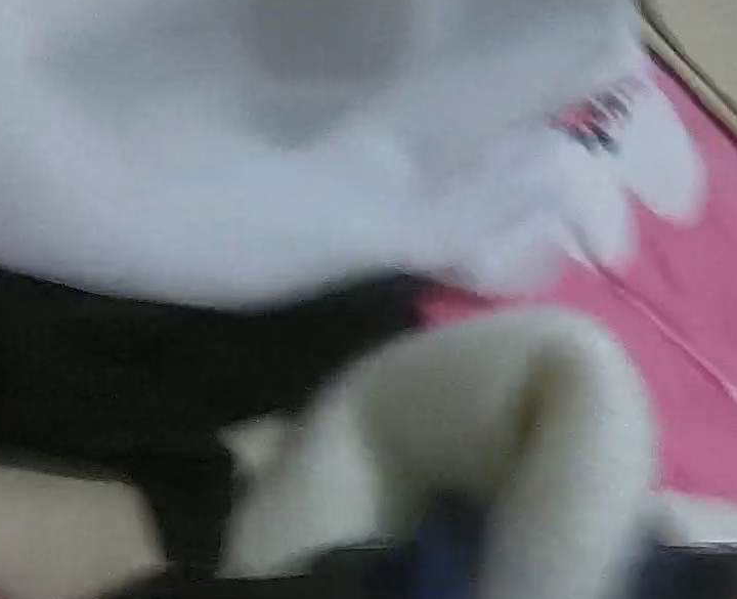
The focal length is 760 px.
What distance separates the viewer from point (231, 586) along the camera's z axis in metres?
0.091

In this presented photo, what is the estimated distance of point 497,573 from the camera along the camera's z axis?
3.96 inches

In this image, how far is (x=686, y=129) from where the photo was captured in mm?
424

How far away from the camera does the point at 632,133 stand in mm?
379

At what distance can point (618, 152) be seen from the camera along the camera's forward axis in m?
0.365

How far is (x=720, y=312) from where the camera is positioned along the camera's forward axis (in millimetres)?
373

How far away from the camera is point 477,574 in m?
0.100

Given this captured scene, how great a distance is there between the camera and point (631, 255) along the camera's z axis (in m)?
0.340
